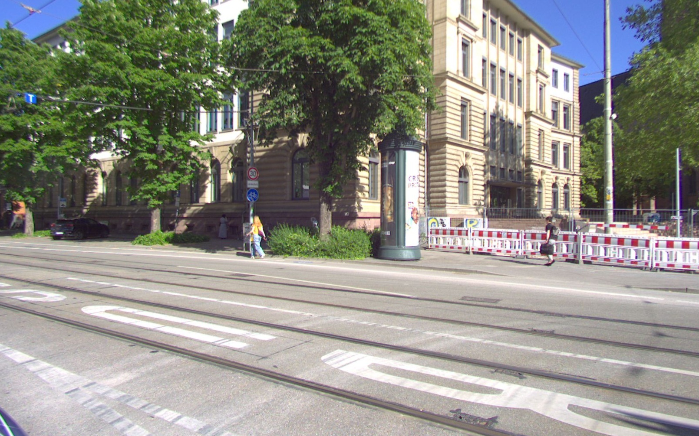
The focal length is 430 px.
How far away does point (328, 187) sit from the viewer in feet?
56.4

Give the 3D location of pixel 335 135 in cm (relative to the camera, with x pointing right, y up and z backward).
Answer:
(-62, 354, -1910)

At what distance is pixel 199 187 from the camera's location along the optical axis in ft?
119

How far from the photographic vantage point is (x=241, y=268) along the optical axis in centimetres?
1341

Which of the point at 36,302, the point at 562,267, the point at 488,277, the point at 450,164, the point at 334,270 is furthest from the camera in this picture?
the point at 450,164

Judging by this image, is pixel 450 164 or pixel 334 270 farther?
pixel 450 164

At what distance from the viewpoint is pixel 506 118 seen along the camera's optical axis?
1504 inches

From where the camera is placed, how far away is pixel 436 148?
3041cm

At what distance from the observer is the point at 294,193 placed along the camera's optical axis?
87.4ft

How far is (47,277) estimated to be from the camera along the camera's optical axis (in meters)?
11.0

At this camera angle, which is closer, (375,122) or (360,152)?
(375,122)

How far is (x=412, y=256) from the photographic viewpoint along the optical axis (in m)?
15.8

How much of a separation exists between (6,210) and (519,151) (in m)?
57.1

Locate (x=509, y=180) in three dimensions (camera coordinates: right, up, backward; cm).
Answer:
(1432, 323, -3875)

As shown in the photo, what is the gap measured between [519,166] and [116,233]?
118 feet

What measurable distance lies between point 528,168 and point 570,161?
13244 millimetres

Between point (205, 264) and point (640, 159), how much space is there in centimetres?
2994

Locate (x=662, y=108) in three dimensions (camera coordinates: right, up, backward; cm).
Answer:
(1648, 563, -2276)

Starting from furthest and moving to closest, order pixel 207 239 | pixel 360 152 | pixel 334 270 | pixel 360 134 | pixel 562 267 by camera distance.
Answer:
pixel 207 239 → pixel 360 152 → pixel 360 134 → pixel 562 267 → pixel 334 270

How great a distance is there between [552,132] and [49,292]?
4990 cm

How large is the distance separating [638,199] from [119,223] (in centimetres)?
6999

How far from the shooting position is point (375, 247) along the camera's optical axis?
17.8 metres
